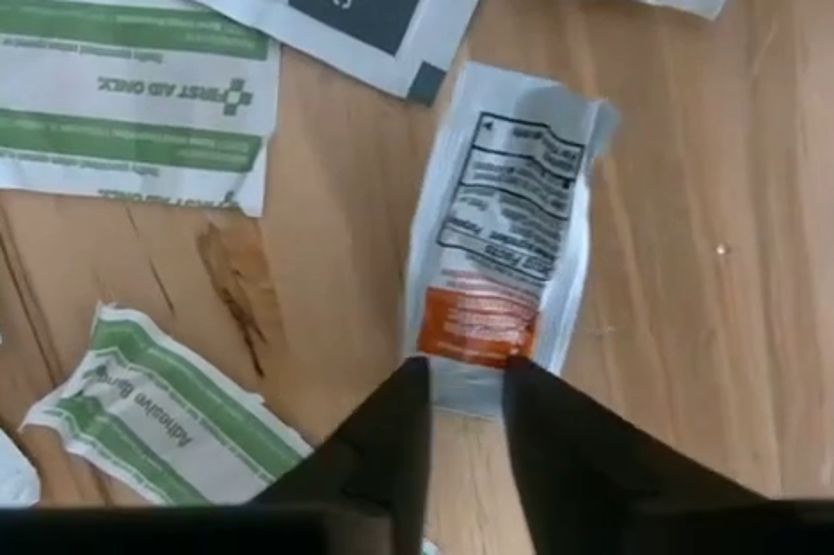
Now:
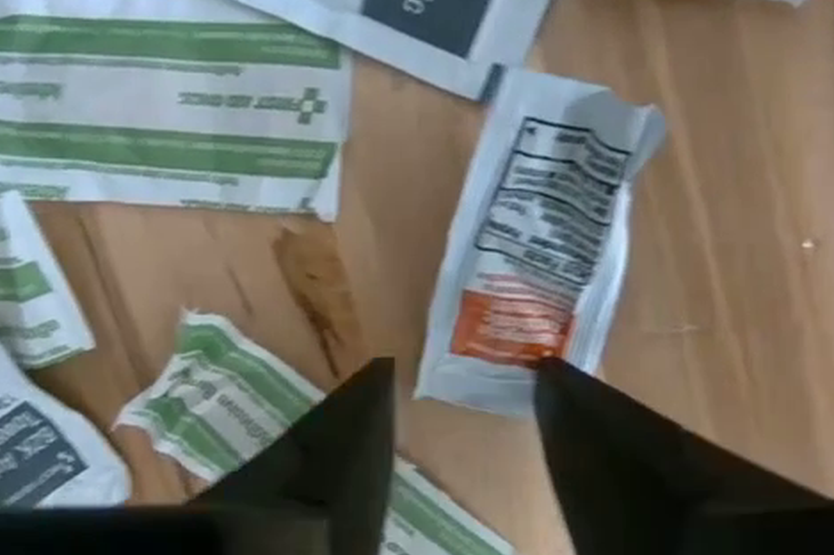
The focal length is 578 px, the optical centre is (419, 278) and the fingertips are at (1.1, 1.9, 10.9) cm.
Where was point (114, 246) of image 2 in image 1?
[24, 236]
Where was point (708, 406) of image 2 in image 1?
[627, 407]
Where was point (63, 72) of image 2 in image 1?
out of view
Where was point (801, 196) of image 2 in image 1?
[715, 204]
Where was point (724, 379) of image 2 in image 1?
[644, 381]
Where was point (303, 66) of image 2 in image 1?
[228, 56]
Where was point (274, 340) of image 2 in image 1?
[196, 337]
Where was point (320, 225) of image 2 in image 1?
[246, 220]
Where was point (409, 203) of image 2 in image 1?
[335, 200]
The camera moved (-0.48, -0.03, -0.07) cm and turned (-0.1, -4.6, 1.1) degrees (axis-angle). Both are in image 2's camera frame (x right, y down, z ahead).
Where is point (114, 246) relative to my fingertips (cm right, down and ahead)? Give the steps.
Match in image 1: (24, 236)
Lens distortion: small, but the point shifts too little to triangulate reliably
Depth by eye ≈ 10.8 cm
Right of the camera = (x - centre x) × depth / focal length = (114 - 419) × 10.8 / 578 = -5.7 cm
Down from the camera = (y - centre y) × depth / focal length = (246 - 278) × 10.8 / 578 = -0.6 cm
Offset = (right, down, depth) - fingertips = (-5.7, -0.6, 10.8) - (1.1, 1.9, 10.9) = (-6.8, -2.5, -0.1) cm
Between the fingers? no
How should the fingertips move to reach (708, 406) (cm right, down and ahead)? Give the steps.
Match in image 1: (627, 407)
Lens distortion: small, but the point shifts too little to triangulate reliably
Depth by eye ≈ 10.0 cm
Right of the camera = (x - centre x) × depth / focal length = (708 - 419) × 10.0 / 578 = 5.0 cm
Down from the camera = (y - centre y) × depth / focal length = (406 - 278) × 10.0 / 578 = 2.2 cm
Offset = (right, down, depth) - fingertips = (5.0, 2.2, 10.0) - (1.1, 1.9, 10.9) = (3.9, 0.3, -0.9) cm
Between the fingers? maybe
